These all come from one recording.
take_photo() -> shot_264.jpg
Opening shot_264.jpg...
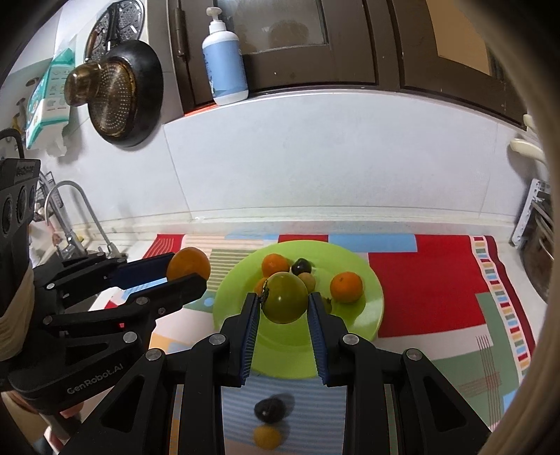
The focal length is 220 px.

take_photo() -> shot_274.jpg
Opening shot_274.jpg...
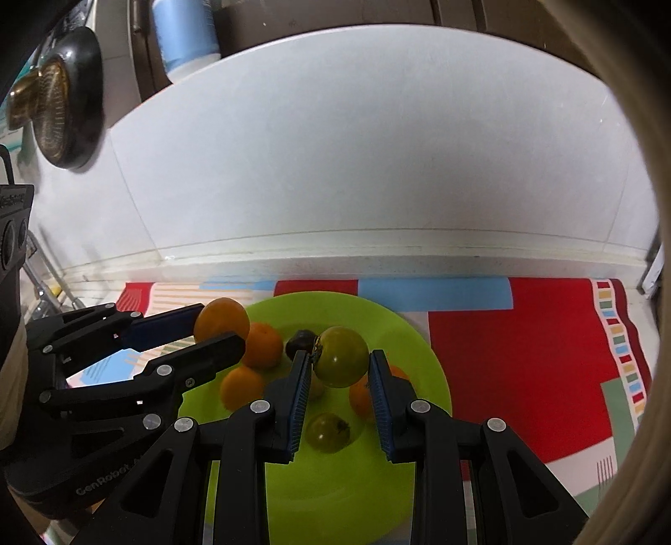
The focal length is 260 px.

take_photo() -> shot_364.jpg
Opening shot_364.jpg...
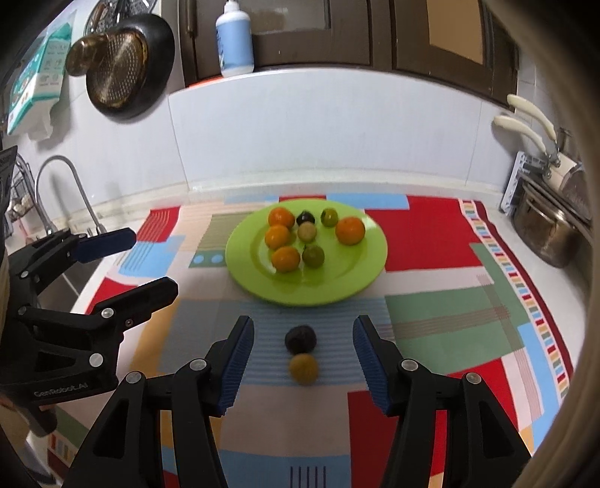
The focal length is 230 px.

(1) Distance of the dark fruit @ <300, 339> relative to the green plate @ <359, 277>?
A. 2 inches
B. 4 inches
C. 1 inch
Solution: B
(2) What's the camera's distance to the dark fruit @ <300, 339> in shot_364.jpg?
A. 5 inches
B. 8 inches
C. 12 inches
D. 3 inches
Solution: B
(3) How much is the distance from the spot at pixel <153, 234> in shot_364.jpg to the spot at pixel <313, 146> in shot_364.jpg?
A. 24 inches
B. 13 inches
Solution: B
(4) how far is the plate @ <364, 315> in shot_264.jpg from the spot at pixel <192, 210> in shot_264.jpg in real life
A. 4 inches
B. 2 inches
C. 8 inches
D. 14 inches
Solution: D
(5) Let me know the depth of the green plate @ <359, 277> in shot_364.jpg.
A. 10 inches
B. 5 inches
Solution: A
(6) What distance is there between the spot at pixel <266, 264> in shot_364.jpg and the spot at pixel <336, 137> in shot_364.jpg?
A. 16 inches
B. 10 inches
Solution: B
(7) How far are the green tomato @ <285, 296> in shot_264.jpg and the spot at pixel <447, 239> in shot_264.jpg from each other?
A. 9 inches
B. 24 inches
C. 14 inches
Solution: C
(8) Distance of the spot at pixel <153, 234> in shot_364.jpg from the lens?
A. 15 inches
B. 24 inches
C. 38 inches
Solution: A
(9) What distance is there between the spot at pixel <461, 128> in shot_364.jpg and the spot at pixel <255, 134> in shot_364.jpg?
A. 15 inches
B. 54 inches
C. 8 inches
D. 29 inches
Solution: A
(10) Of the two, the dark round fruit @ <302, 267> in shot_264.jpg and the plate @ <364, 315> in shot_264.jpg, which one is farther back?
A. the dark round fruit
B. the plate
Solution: A
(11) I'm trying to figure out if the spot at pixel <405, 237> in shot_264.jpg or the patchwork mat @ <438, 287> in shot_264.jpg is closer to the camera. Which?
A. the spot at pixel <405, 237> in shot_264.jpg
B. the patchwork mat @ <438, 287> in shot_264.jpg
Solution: B
